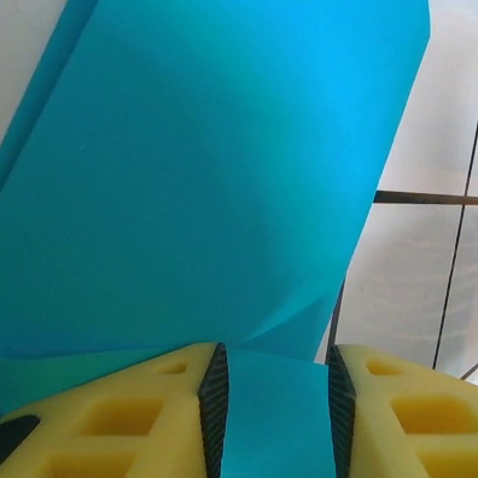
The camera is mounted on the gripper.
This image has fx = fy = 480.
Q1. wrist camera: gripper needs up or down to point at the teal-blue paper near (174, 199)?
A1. Up.

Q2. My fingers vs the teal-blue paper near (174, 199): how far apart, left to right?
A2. 0.7 inches left.

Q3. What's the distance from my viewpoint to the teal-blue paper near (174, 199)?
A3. About 3.3 inches.

